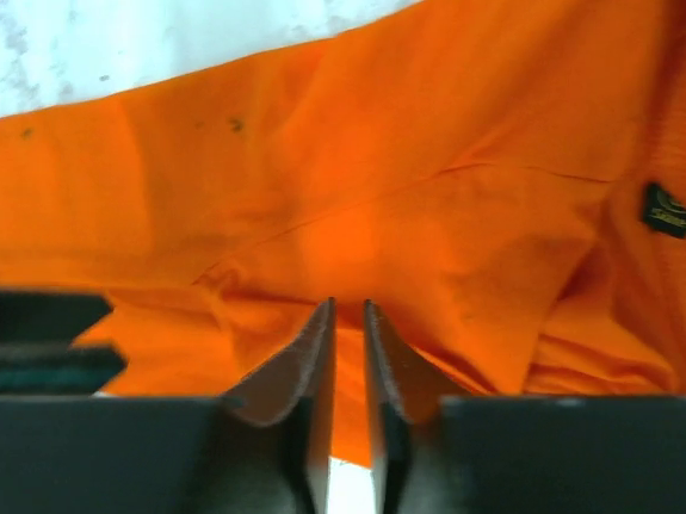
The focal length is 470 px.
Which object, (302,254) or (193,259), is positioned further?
(193,259)

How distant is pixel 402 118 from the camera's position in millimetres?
191

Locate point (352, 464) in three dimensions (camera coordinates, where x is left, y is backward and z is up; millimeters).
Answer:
(-5, -247, -109)

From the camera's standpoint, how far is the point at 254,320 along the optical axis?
24.9cm

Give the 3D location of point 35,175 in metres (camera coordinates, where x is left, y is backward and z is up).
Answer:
(0.223, -0.340, 0.059)

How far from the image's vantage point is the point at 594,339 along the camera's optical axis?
0.521 feet

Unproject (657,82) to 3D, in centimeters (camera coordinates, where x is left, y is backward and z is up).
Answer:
(-10.7, -15.3, 5.9)

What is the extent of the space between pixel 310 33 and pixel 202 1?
7.5 centimetres

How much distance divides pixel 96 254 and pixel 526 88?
11.30 inches

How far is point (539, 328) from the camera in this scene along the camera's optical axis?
0.165 m

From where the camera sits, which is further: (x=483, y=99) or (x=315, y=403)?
(x=483, y=99)

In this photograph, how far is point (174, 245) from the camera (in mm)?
277

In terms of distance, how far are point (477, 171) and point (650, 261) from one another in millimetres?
68

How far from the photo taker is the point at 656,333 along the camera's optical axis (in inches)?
6.30

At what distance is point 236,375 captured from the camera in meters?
0.271

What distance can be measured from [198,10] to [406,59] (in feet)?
0.450

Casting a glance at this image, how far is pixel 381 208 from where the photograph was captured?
0.661 ft

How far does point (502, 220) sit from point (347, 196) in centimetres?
7.0

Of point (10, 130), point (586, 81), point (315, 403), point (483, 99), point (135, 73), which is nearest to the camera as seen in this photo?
point (315, 403)

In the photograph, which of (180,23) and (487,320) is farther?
(180,23)

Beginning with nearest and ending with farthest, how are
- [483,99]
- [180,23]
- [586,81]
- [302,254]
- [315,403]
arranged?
[315,403]
[586,81]
[483,99]
[302,254]
[180,23]

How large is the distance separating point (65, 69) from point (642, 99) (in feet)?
1.126

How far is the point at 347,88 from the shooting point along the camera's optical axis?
198mm
